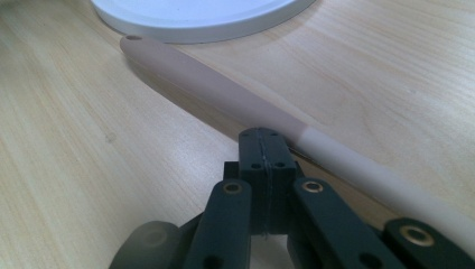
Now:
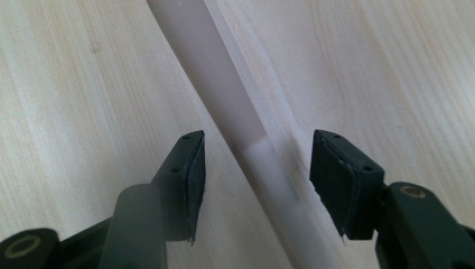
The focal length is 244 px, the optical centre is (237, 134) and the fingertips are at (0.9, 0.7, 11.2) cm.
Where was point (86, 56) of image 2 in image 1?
[104, 148]
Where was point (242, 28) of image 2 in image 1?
[234, 76]
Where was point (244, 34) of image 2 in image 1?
[238, 79]
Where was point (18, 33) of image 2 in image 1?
[36, 154]
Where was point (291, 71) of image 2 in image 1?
[291, 88]
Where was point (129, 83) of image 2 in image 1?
[151, 154]
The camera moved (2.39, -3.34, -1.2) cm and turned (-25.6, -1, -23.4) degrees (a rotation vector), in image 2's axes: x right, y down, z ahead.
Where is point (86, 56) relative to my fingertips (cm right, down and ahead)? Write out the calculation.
In image 1: (104, 148)
Lens distortion: small
With the camera's turn undone = (104, 148) rotated by (25.6, 1, 23.4) degrees = (122, -26)
Disparity in y = -26 - 56 = -82 px
Pixels from centre = -26 - 134 = -160 px
Depth = (focal length · move down - pixels from centre · move ahead) / disparity = (244 · (-3.34) - (-160) · (-1.2)) / (-82) = (-814.96 - 192) / (-82) = -1006.96 / (-82) = 12.3 cm
Right of the camera = (x - centre x) · depth / focal length = (86 - 237) · 12.3 / 244 = -7.6 cm
Down from the camera = (y - centre y) · depth / focal length = (56 - 134) · 12.3 / 244 = -3.9 cm
From the fingertips = (right, down, depth) - fingertips = (-7.6, -3.9, 12.3) - (0.9, 0.7, 11.2) = (-8.5, -4.6, 1.1) cm
Would the fingertips close on that exact spot? no
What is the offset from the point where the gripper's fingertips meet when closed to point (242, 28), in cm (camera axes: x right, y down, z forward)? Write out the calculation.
In image 1: (234, 76)
Lens distortion: small
With the camera's turn undone = (234, 76) rotated by (25.6, 1, 23.4) degrees = (293, -54)
Disparity in y = -54 - 28 = -82 px
Pixels from centre = -54 - 134 = -188 px
Depth = (focal length · move down - pixels from centre · move ahead) / disparity = (244 · (-3.34) - (-188) · (-1.2)) / (-82) = (-814.96 - 225.6) / (-82) = -1040.56 / (-82) = 12.7 cm
Right of the camera = (x - centre x) · depth / focal length = (242 - 237) · 12.7 / 244 = 0.3 cm
Down from the camera = (y - centre y) · depth / focal length = (28 - 134) · 12.7 / 244 = -5.5 cm
From the fingertips = (right, down, depth) - fingertips = (0.3, -5.5, 12.7) - (0.9, 0.7, 11.2) = (-0.6, -6.2, 1.5) cm
Would the fingertips close on that exact spot? no
